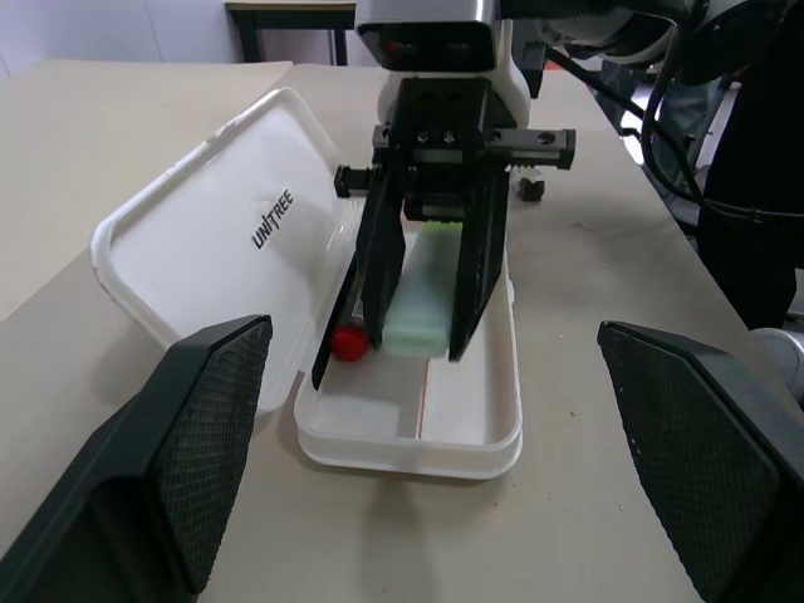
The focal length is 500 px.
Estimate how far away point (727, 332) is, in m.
0.245
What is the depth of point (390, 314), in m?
0.194
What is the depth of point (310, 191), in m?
0.259
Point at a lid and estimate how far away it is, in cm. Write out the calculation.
Location: (244, 231)
Edges: (178, 163), (320, 341)
Size in the image = √((320 − 178)² + (341 − 163)²) = 228 px
Physical size ≈ 9.0 cm
Distance = focal length × physical size ÷ size in the image = 500 × 9.0 ÷ 228 = 19.7 cm
